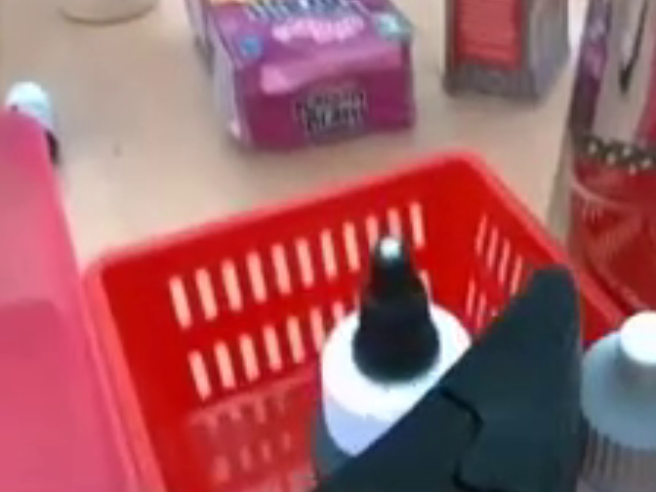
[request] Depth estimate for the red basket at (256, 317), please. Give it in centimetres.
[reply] Estimated at 27.9 centimeters.
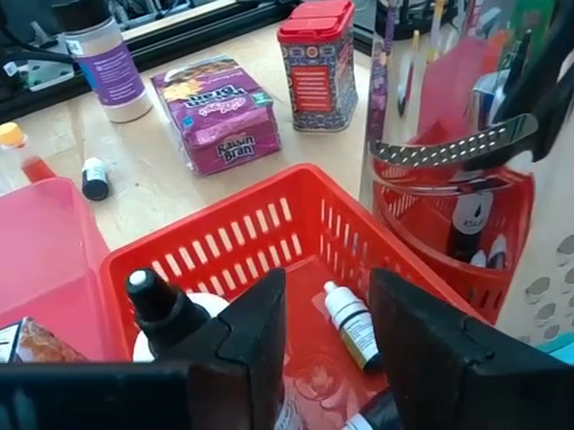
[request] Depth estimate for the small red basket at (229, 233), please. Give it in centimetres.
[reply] Estimated at 19.2 centimeters.
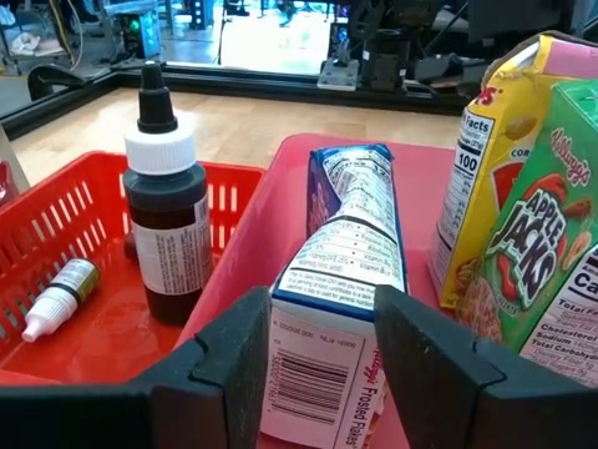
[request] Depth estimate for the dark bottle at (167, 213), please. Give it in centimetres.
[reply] Estimated at 15.8 centimeters.
